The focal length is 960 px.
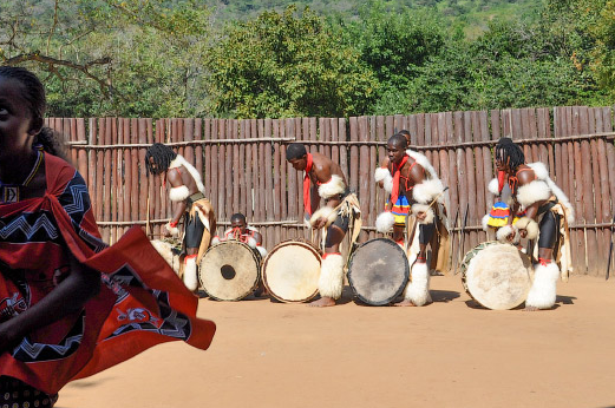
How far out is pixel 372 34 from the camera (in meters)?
32.5

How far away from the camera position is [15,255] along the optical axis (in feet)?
8.96

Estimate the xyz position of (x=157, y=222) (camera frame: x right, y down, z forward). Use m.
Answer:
(-2.35, 0.29, 14.89)

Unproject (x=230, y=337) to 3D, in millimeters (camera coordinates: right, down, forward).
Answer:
(-675, 1178, 8340)

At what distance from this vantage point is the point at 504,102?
2559cm

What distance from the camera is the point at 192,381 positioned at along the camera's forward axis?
21.4ft

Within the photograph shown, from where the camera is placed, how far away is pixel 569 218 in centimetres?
1030

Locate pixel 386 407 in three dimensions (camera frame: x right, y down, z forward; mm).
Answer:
(471, 1216, 5691)

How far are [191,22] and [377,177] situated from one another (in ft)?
35.7

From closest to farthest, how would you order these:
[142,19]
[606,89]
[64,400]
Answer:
1. [64,400]
2. [142,19]
3. [606,89]

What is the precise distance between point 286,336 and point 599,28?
69.4 ft

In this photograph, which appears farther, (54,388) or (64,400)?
(64,400)

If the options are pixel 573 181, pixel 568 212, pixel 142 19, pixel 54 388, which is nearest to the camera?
pixel 54 388

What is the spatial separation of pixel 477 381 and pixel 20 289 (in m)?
4.24

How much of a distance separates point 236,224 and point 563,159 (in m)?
4.99

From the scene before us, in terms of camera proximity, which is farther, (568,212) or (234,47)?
(234,47)

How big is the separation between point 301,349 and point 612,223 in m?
7.16

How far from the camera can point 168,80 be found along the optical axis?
28.5 meters

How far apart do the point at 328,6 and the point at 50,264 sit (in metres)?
74.9

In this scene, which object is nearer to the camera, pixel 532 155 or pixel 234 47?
pixel 532 155

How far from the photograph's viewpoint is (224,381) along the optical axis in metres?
6.51

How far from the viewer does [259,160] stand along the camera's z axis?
49.1 ft

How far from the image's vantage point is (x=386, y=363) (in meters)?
7.08
